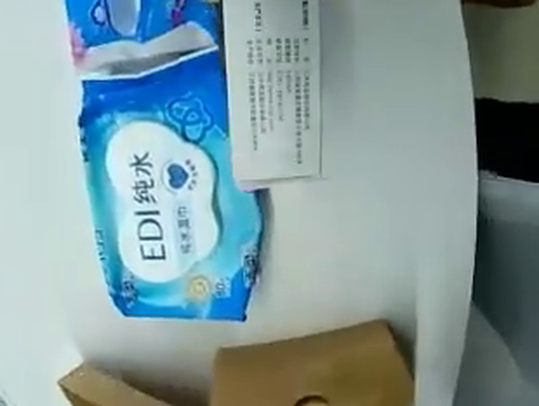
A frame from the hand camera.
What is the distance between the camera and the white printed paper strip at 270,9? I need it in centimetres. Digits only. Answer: 9.1
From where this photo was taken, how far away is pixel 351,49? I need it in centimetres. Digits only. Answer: 24.1
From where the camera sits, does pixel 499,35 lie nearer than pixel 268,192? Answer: Nope
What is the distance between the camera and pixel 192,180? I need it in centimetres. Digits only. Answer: 23.2
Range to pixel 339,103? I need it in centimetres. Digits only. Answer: 25.4
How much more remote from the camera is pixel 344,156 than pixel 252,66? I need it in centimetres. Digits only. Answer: 16.8
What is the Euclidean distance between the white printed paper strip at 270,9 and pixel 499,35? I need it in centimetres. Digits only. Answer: 110.1
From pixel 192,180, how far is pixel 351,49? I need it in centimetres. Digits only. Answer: 14.5
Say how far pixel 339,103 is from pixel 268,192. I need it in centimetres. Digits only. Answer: 8.4
